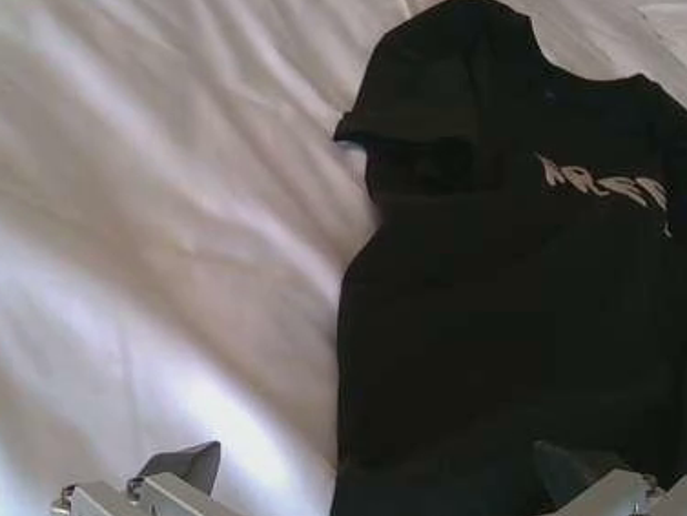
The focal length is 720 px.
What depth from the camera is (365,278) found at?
367 millimetres

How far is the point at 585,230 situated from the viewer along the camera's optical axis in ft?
1.765

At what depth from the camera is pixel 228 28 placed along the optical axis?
0.566 meters

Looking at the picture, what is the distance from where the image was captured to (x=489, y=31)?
71.2 cm

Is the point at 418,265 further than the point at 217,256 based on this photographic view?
Yes

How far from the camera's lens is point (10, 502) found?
0.208 meters

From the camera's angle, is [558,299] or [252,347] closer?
[252,347]

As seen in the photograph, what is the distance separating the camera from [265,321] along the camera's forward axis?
0.325 metres

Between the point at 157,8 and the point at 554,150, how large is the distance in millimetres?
357

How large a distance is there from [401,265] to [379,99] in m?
0.203

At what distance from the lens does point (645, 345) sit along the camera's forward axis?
456mm

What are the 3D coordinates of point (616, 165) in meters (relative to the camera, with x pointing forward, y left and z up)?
(0.689, -0.260, 0.088)

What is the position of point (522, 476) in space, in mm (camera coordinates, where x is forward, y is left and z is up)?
(309, -78, -96)

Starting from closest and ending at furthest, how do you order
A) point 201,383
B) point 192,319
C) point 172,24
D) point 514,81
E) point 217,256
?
point 201,383, point 192,319, point 217,256, point 172,24, point 514,81

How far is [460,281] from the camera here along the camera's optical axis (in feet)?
1.331

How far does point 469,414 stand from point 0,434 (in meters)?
0.200

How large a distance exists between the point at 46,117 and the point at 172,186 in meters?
0.071

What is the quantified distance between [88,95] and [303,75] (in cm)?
20.1

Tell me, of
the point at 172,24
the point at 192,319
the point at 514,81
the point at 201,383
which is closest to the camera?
the point at 201,383

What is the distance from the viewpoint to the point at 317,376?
314mm

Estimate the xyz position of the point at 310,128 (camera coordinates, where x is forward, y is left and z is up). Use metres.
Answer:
(0.494, 0.022, 0.088)

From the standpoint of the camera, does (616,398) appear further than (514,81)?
No

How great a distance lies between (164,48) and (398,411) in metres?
0.309
